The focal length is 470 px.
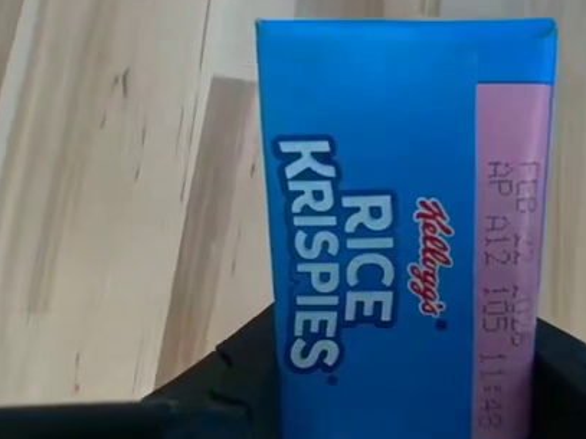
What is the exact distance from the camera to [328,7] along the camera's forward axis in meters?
0.221

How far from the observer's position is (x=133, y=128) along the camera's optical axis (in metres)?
0.215

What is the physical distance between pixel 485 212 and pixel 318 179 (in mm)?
24

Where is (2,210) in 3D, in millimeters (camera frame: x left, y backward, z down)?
(122, -212, -4)

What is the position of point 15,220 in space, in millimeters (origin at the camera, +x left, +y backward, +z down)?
(116, -211, 1)

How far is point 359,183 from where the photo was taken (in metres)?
0.066

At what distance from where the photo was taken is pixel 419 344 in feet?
0.221

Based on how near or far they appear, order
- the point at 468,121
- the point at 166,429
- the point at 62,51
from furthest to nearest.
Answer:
1. the point at 62,51
2. the point at 468,121
3. the point at 166,429

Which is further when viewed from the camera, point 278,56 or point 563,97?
point 563,97

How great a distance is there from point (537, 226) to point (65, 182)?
20.0 cm

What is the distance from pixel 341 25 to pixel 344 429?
5.9 cm

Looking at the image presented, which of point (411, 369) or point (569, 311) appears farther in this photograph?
point (569, 311)

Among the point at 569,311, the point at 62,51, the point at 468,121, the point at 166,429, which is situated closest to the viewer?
the point at 166,429

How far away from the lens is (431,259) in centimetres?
6.6

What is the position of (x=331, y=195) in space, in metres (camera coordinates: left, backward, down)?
(-0.006, -0.067, -0.004)

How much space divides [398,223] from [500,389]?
30mm

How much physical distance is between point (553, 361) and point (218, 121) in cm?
17.8

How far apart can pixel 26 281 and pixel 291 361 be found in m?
0.176

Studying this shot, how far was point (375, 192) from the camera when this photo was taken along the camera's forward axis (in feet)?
0.216

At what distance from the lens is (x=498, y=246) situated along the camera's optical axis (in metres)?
0.064

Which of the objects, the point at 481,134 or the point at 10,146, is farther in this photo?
the point at 10,146

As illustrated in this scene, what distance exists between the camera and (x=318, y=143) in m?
0.066

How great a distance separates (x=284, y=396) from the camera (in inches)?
2.78
